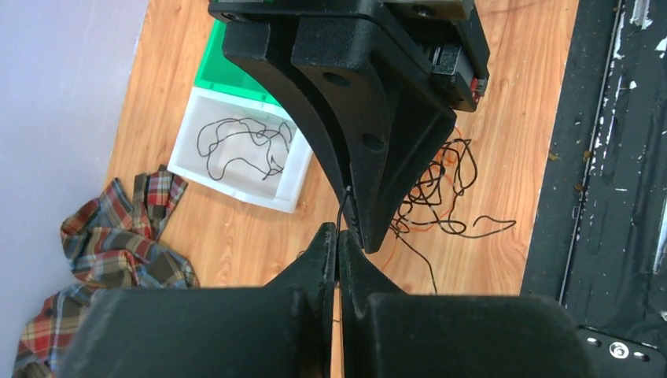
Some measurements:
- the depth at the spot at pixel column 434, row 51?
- approx. 11.8 cm
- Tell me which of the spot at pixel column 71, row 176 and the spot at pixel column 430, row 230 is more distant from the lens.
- the spot at pixel column 71, row 176
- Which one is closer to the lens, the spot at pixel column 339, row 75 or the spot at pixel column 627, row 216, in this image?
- the spot at pixel column 339, row 75
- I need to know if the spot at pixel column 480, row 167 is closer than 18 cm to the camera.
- no
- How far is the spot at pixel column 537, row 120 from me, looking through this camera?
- approx. 36.3 cm
